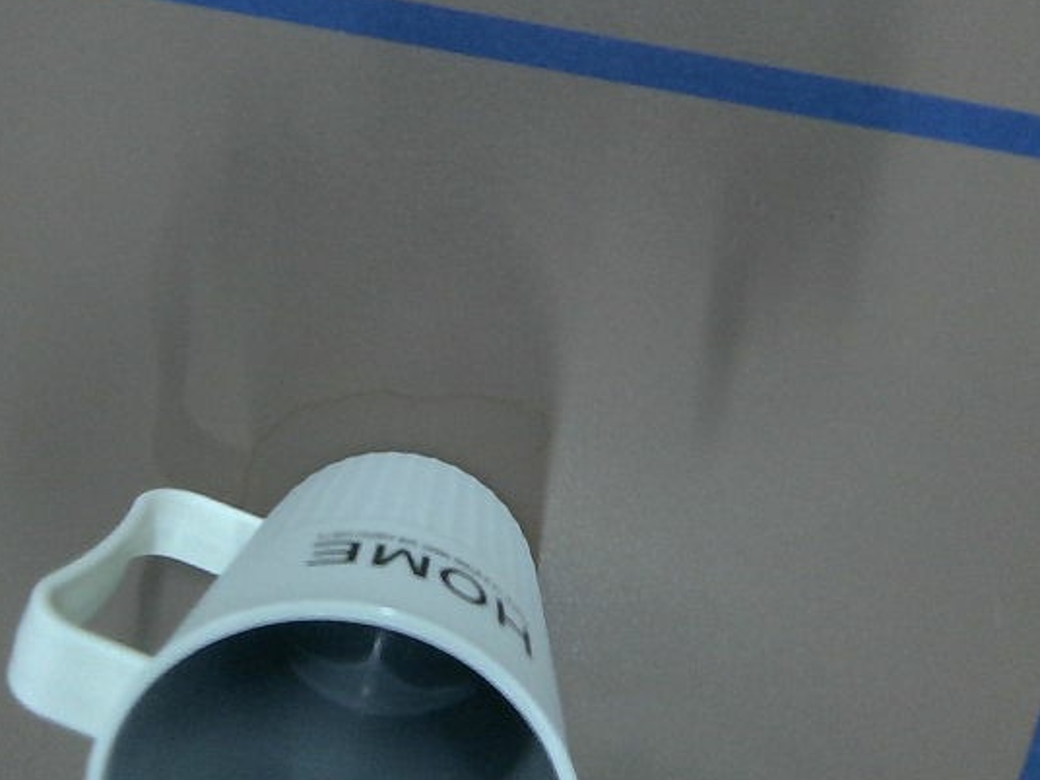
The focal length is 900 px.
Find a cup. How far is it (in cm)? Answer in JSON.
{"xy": [361, 664], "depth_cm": 24.3}
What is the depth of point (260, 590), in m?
0.154
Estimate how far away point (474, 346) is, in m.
0.233
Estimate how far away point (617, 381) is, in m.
0.233
